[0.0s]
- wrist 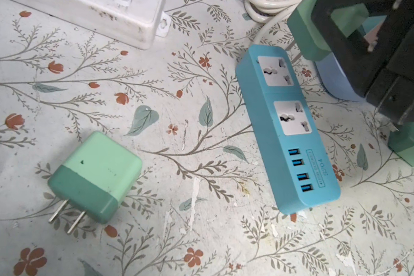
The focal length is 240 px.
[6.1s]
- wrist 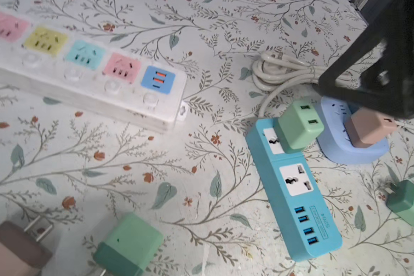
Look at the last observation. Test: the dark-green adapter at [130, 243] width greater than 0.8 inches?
yes
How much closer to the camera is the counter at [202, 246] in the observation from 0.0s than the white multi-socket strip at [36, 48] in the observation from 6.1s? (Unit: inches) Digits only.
2.7
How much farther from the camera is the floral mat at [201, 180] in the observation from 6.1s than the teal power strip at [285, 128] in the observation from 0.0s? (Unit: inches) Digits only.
2.3
